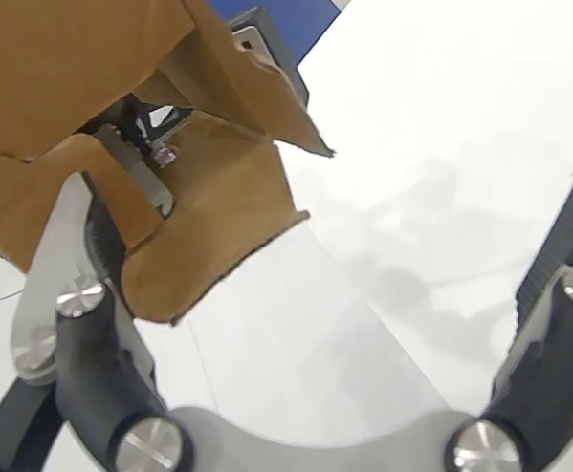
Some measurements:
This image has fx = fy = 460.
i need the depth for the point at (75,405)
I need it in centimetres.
7.6 cm

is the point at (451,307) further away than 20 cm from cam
yes

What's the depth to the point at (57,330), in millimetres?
88 mm

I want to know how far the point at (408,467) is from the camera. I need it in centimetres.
6.1 cm

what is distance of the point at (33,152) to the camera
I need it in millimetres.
127 mm

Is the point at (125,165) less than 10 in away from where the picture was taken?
yes

